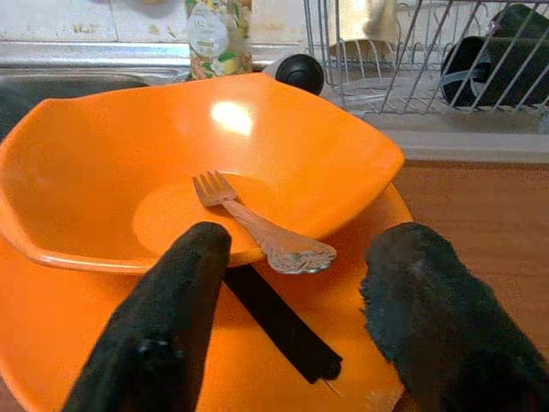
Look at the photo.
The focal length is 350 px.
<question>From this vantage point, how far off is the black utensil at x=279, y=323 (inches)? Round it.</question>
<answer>That's 6 in.</answer>
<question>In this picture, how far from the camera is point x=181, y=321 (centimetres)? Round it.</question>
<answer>It's about 6 cm away.</answer>
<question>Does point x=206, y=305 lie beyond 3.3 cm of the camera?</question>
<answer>Yes.</answer>
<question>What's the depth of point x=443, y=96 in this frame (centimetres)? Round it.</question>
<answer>Estimated at 35 cm.</answer>
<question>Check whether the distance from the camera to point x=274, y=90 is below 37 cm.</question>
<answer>Yes.</answer>
